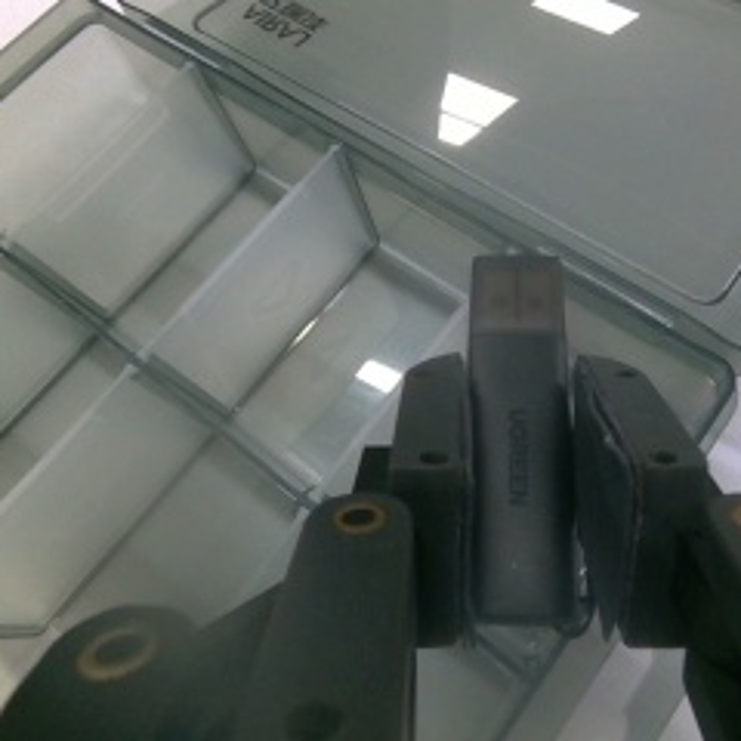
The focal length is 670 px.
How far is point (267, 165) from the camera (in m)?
0.196
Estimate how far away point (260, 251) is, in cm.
14.5
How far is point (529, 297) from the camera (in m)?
0.117
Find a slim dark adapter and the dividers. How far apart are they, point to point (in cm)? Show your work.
Slim dark adapter: at (517, 449), depth ≈ 9.5 cm
Dividers: at (251, 279), depth ≈ 14.7 cm
Difference in the image plane ≈ 6.2 cm
Depth difference = 14.7 - 9.5 = 5.2 cm
Total distance = sqrt(difference in the image plane^2 + depth difference^2) = sqrt(6.2^2 + 5.2^2) = 8.1 cm
